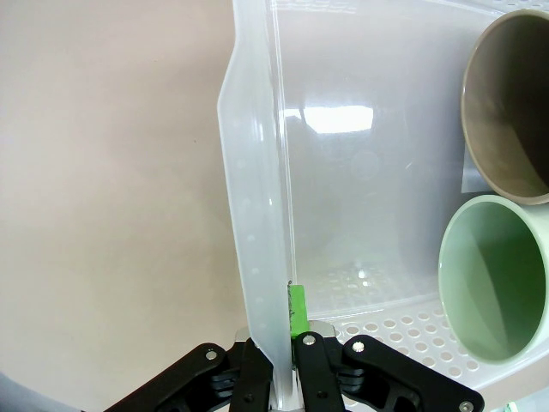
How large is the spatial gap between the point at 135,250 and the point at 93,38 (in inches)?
5.72

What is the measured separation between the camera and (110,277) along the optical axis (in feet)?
0.683

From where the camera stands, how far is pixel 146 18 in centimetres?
14.7

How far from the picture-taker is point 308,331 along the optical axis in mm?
105

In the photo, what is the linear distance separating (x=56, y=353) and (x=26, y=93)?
25.8cm

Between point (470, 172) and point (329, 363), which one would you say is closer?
point (329, 363)

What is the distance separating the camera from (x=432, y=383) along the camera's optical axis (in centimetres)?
7.2

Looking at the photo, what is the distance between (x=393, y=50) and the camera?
0.155 meters

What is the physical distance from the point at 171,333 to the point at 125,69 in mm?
192

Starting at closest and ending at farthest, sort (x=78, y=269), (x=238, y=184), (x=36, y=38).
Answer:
1. (x=238, y=184)
2. (x=36, y=38)
3. (x=78, y=269)

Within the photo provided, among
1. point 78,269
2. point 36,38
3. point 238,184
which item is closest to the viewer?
point 238,184

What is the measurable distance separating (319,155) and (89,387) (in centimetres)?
33.7

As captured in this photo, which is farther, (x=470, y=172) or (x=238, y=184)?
(x=470, y=172)

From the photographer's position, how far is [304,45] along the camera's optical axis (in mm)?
156

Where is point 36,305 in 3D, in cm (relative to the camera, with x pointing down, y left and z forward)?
(9.1, 22.9, 22.6)

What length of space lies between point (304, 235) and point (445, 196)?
0.331 ft

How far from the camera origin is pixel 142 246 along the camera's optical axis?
19.8 cm

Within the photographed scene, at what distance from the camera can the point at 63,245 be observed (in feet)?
0.661

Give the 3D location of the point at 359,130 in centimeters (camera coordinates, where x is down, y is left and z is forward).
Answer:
(-4.5, -4.9, 16.9)

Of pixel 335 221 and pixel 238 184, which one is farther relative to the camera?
pixel 335 221

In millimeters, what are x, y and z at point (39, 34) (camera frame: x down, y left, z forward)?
(-124, 165, 147)

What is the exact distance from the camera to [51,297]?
22.1cm

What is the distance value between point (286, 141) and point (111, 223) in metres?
0.129
